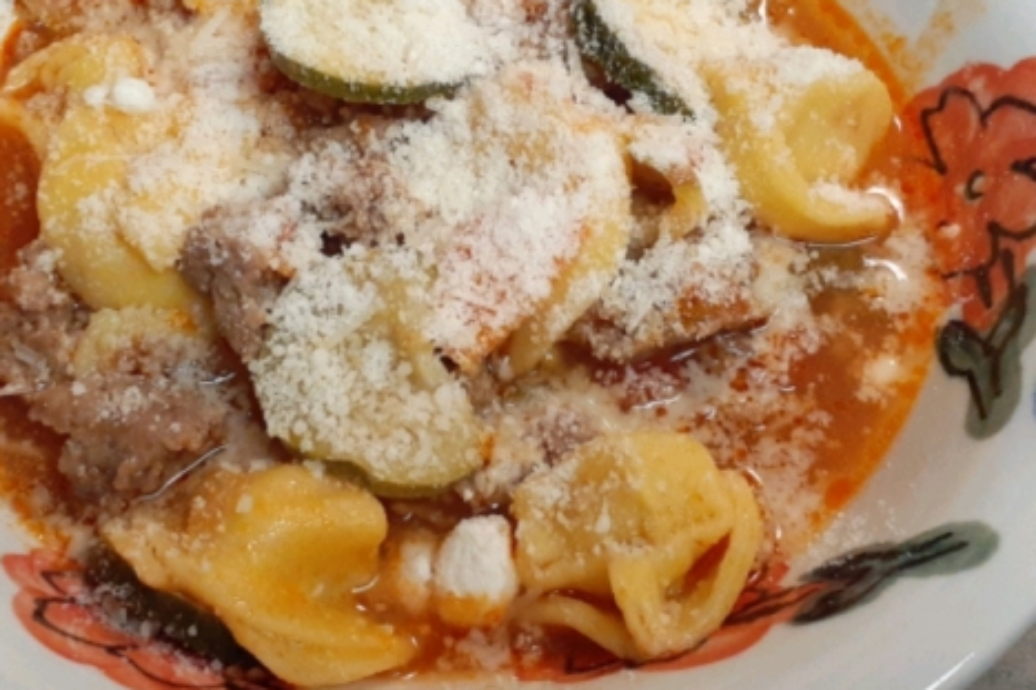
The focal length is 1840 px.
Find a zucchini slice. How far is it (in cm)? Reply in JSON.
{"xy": [364, 378], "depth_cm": 25.4}
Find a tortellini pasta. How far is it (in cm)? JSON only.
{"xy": [273, 566], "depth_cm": 24.6}
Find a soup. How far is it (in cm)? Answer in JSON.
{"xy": [435, 262], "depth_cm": 25.9}
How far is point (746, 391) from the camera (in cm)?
26.8
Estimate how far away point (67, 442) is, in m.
0.261
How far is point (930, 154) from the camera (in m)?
0.280
